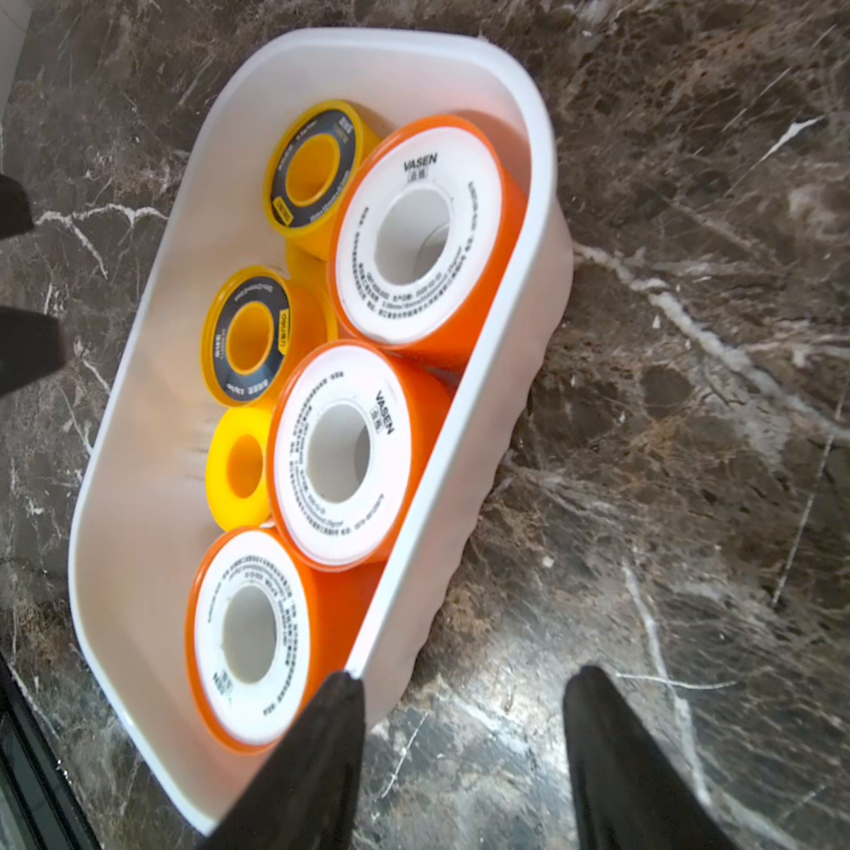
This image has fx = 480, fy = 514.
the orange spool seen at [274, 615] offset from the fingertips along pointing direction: 6.4 cm.
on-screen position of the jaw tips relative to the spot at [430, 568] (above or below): Below.
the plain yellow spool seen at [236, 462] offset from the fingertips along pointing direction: 13.3 cm.
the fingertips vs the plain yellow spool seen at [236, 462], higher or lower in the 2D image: Lower.
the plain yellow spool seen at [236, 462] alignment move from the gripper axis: Left: 11.0 cm and down: 3.0 cm.
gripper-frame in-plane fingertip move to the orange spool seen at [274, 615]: Left: 7.0 cm and down: 5.0 cm.
